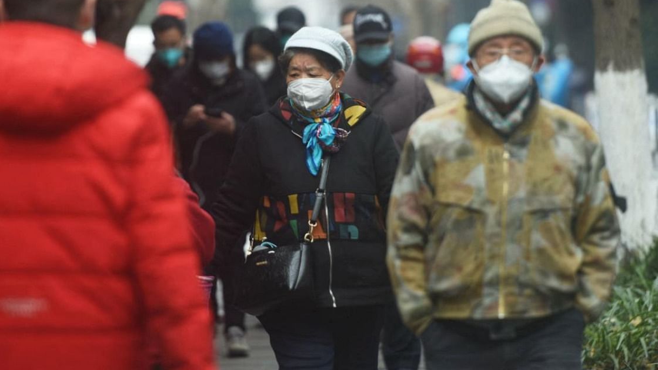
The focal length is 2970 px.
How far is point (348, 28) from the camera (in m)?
22.90
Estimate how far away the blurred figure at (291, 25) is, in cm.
2218.7
